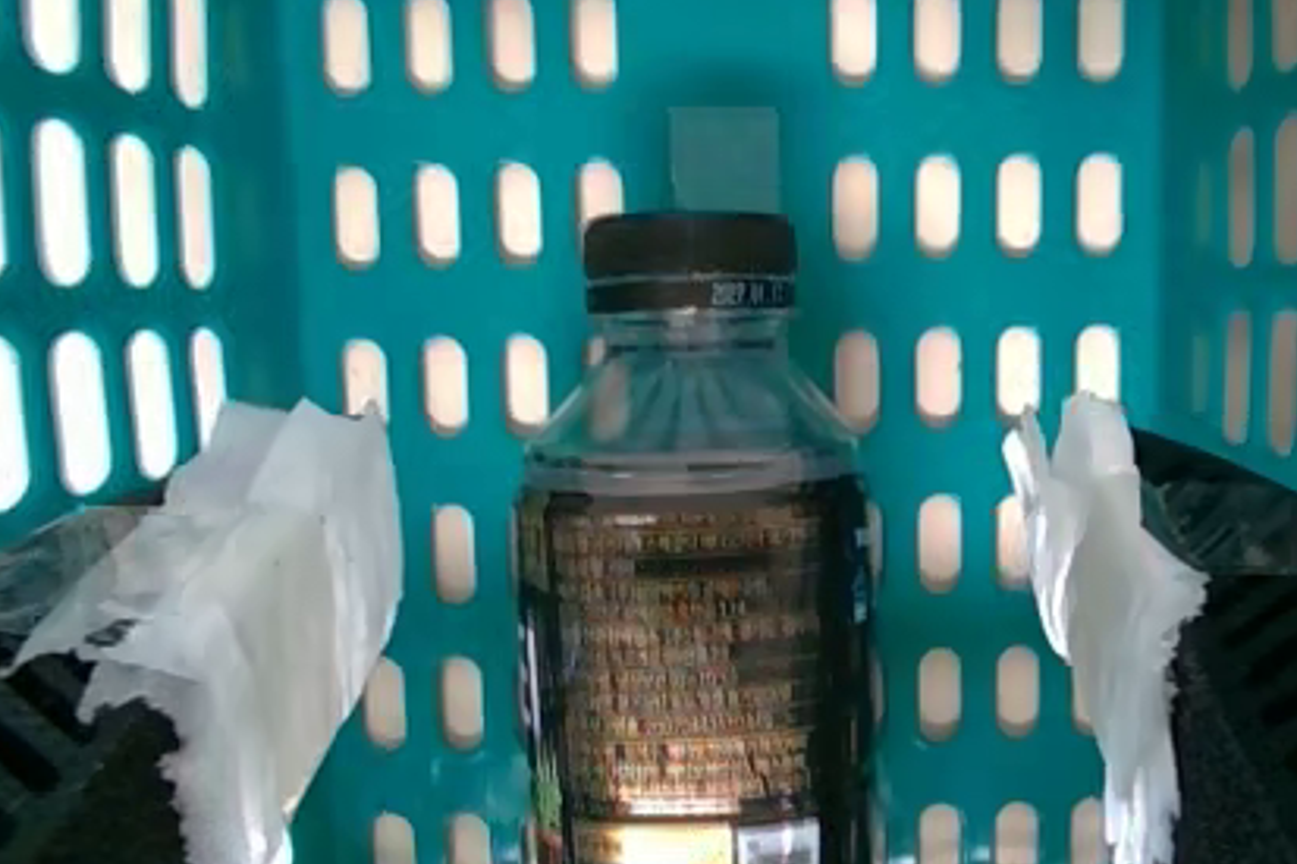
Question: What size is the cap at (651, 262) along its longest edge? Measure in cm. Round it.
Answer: That's around 4 cm.

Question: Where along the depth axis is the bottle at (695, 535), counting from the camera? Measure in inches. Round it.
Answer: Maybe 8 in.

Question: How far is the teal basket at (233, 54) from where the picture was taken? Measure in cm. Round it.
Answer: About 25 cm from the camera.

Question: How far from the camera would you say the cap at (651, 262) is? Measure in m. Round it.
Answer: About 0.22 m.

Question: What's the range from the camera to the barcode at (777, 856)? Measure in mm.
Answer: That's 215 mm.

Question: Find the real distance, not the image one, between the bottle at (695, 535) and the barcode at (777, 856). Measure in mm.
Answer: My estimate is 59 mm.

